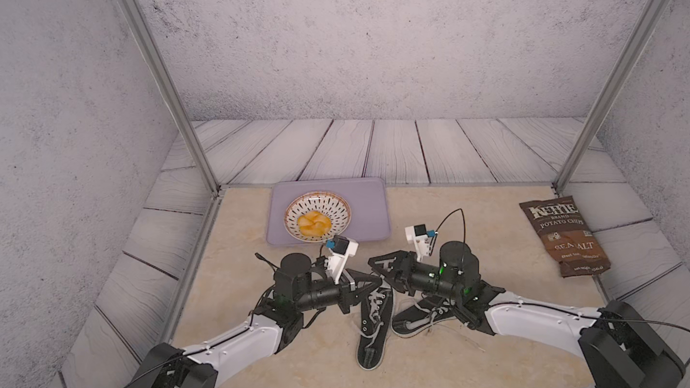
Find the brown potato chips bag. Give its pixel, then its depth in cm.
(577, 254), 102.1 cm
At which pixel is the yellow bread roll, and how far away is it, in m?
(312, 224), 1.082 m
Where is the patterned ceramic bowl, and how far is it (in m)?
(312, 216), 1.097 m
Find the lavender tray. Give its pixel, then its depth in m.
(337, 208), 1.152 m
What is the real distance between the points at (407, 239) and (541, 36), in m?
0.609
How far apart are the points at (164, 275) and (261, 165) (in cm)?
43.9
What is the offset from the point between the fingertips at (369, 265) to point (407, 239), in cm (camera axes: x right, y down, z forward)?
8.1, -5.6, -0.3
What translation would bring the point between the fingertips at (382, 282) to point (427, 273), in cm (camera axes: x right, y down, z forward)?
8.8, -2.8, -5.6
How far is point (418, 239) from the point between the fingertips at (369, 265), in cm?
11.8
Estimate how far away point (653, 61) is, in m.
0.865
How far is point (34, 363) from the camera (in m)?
0.597
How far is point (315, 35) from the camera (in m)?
0.896
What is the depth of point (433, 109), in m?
1.049
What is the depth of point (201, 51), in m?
0.924
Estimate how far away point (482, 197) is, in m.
1.215
